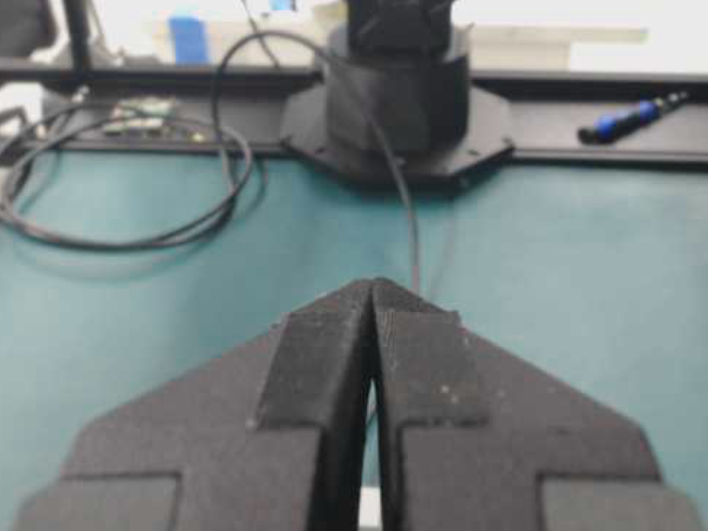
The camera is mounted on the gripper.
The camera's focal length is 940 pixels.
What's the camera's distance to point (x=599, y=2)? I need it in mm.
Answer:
1362 mm
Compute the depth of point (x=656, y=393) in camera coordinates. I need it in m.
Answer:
0.570 m
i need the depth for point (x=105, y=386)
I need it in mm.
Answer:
586 mm
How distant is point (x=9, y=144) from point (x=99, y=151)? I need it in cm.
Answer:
7.7 cm
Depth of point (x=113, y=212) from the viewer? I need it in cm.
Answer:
77.6 cm
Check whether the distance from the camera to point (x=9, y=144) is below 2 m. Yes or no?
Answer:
yes
